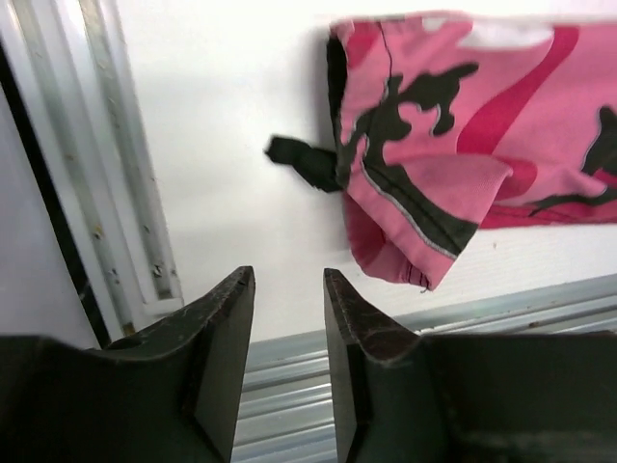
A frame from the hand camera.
Query: Distance from camera to pixel x=515, y=230 minus distance to pixel x=600, y=393: what is it? Answer in millimeters.
Result: About 231 millimetres.
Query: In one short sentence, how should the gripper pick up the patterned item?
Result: Pinch a raised fold of the soft fabric between the fingers and lift it slowly.
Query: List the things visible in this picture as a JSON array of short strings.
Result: ["pink patterned fabric item", "short black piece beside the fabric", "white surface", "metallic rail-like strips", "two dark gripper fingers"]
Query: which one closer to camera, pixel x=438, y=425 or the point at x=299, y=159?
Result: Pixel x=438, y=425.
Query: Say the depth of pixel x=117, y=393. Answer in millimeters.
Result: About 50 millimetres.
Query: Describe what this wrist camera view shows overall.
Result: A pair of dark gripper fingers reaches in from the bottom of the view over a plain white surface. A crumpled pink cloth item with dark and brighter pink patterns lies on the surface towards the upper right, with a short black piece sticking out beside it. Metallic, rail-like strips run along the left side and the lower edge of the surface.
